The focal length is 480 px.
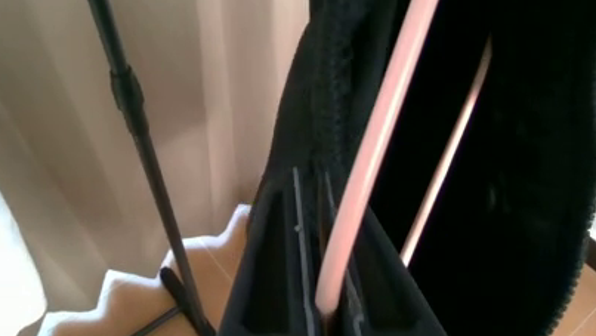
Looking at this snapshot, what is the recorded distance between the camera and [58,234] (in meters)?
0.997

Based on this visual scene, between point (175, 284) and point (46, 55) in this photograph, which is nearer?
point (46, 55)

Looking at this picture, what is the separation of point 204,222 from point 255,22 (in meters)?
0.581

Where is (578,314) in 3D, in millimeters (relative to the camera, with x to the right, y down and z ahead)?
(741, 388, 1281)

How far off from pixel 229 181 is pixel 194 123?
10.00 inches

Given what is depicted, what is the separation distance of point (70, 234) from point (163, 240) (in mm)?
246

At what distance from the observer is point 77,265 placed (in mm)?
1096

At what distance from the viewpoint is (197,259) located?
1.340 meters

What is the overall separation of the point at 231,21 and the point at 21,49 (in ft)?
1.161

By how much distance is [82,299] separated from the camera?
45.62 inches

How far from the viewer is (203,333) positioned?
1171 mm

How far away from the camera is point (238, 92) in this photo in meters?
1.020

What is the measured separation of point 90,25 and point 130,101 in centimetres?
24.3

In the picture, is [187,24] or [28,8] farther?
[187,24]

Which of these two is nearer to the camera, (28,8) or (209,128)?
(28,8)

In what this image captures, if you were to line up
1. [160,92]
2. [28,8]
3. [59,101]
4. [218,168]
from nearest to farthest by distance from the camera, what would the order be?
1. [28,8]
2. [59,101]
3. [160,92]
4. [218,168]

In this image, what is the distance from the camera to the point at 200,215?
125.4 centimetres

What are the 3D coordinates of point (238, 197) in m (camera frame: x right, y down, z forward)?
(-0.160, 0.082, 1.310)

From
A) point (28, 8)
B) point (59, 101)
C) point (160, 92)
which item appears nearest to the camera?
point (28, 8)

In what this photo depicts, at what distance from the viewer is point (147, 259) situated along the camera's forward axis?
4.043 feet

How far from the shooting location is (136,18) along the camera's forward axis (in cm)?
77.7

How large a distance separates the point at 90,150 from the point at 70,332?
587 millimetres

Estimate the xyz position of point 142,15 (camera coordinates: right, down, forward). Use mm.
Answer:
(-247, -241, 781)
